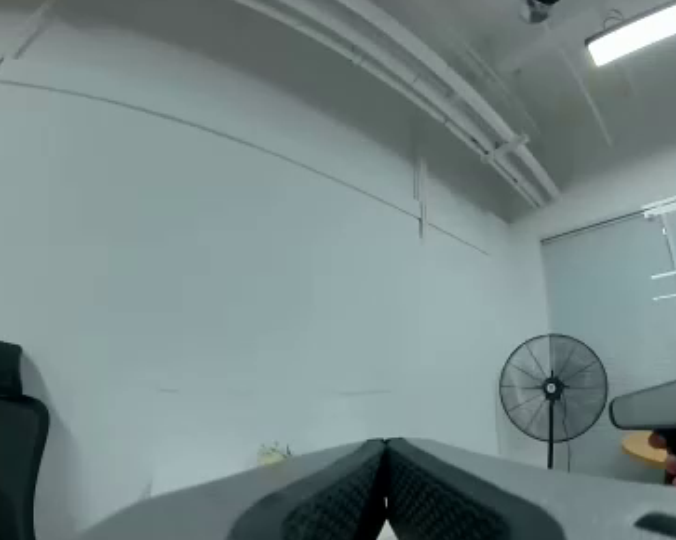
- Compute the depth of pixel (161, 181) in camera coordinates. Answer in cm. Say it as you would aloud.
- one hundred nine centimetres
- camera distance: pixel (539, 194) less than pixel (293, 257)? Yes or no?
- no
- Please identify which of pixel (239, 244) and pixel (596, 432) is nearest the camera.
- pixel (239, 244)
